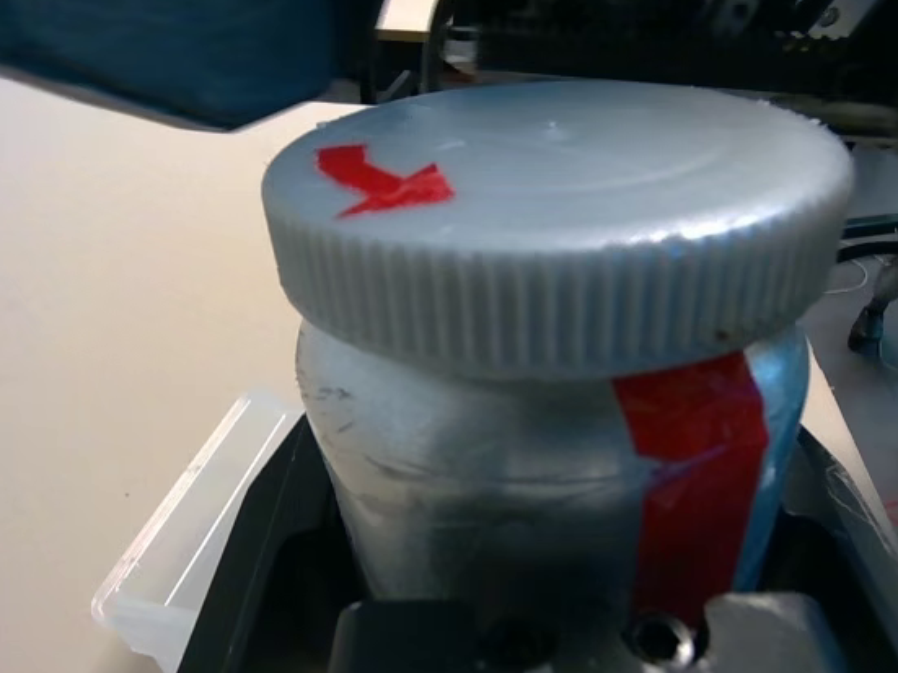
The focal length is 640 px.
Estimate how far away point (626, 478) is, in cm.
6.4
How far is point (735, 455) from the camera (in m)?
0.066
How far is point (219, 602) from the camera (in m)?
0.073
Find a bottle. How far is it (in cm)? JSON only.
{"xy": [550, 282], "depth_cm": 5.4}
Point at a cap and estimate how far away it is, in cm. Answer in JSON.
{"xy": [567, 228], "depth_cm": 5.6}
